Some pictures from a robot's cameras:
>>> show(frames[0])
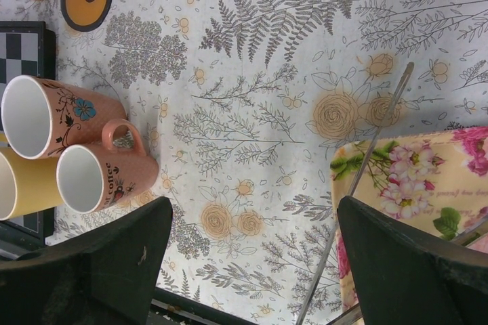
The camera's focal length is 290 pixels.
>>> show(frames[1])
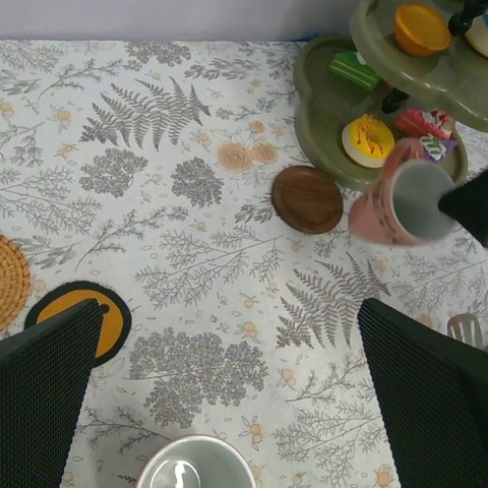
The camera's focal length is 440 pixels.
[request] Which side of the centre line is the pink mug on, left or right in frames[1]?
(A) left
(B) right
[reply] (B) right
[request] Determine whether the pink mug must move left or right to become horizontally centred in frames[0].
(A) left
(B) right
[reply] (B) right
